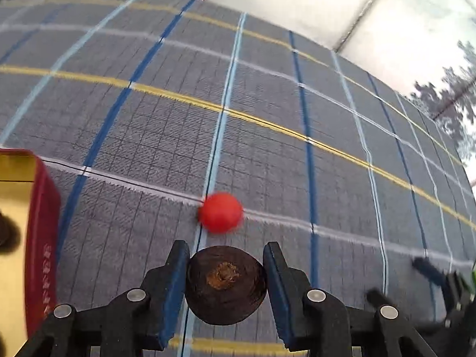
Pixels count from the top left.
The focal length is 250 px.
How far should the jaws open to grab the orange-red round fruit at (220, 214) in mm? Just the number.

31

Of the two, the orange-red round fruit at (220, 214) and the dark brown wrinkled round fruit at (227, 280), which one is farther back?

orange-red round fruit

